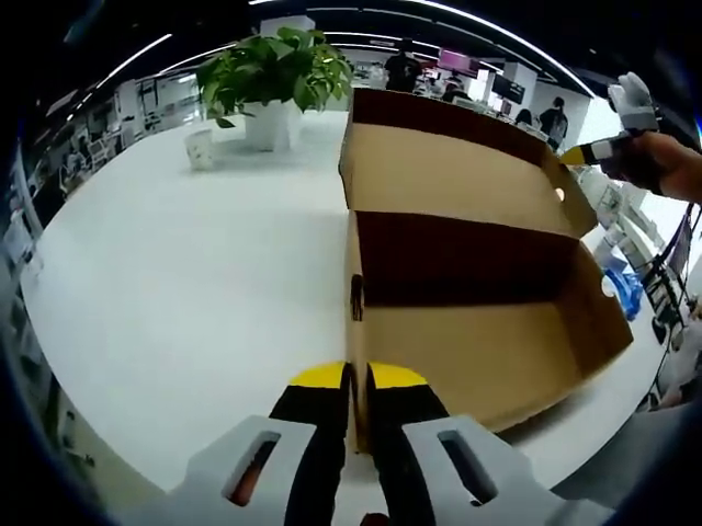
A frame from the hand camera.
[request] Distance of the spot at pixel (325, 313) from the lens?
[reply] About 206 mm from the camera.
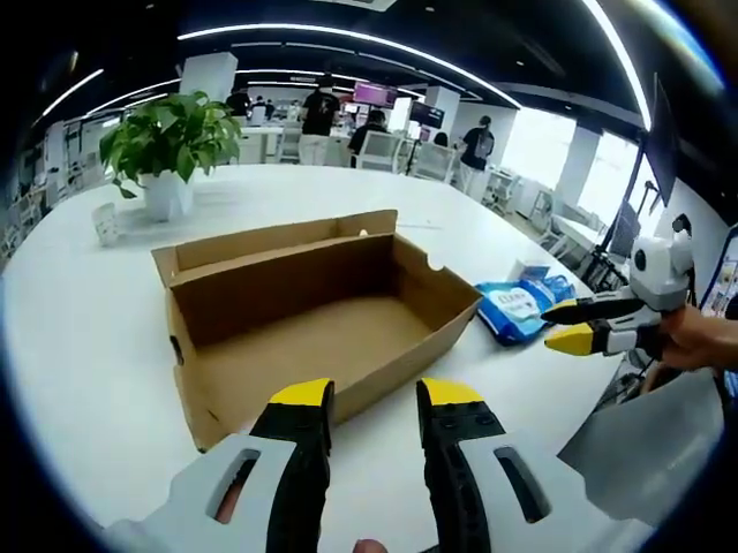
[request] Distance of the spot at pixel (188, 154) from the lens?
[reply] About 305 mm from the camera.
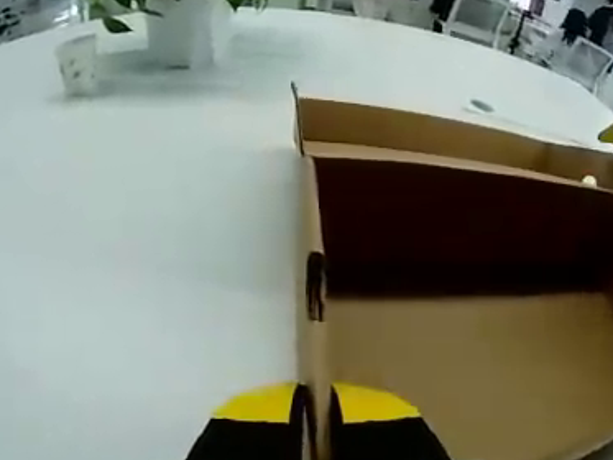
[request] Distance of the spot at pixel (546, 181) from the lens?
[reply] About 166 mm from the camera.
